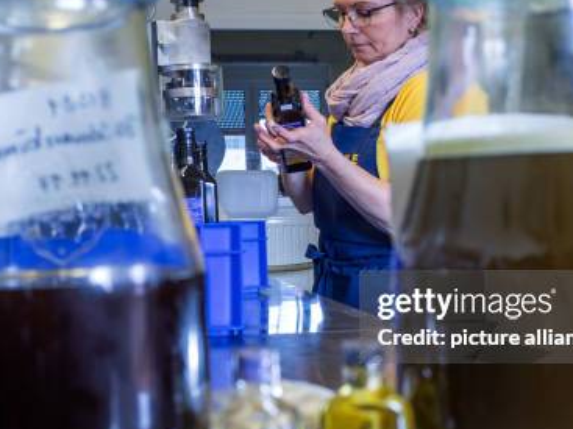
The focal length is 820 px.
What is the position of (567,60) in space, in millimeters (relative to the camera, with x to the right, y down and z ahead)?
(118, -65, 347)

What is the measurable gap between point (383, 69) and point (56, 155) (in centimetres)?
171

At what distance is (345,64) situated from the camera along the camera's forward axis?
586cm

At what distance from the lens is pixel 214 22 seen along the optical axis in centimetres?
434

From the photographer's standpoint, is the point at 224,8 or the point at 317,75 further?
the point at 317,75

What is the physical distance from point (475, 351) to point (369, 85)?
1.70 metres

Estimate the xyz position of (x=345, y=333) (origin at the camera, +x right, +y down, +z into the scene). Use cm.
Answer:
(8, 17, 115)

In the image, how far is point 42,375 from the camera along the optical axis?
0.30 metres

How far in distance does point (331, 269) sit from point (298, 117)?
402 millimetres

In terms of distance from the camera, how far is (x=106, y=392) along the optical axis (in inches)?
12.2

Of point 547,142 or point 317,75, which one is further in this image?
point 317,75

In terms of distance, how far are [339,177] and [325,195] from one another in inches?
9.9

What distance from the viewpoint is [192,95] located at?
133 cm

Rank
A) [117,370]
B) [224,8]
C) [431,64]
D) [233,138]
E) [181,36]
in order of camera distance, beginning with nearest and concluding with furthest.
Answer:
1. [117,370]
2. [431,64]
3. [181,36]
4. [224,8]
5. [233,138]

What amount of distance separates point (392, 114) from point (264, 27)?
2.61m

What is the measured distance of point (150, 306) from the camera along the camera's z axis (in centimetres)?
32

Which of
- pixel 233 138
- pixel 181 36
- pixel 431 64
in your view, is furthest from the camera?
pixel 233 138

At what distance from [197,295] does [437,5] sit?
0.55 feet

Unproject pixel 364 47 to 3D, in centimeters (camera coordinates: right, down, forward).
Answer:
(19, -41, 204)

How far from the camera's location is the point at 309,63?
5.99m

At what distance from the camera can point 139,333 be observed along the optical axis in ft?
1.05

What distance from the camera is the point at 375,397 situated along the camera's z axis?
34 cm
